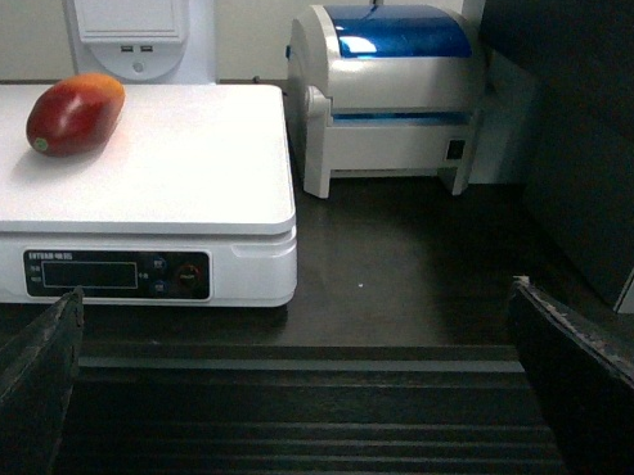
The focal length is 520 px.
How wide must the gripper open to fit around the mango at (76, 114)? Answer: Around 2.8 inches.
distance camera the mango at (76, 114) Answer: Around 16.0 inches.
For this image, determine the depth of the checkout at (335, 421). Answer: Around 15.9 inches.
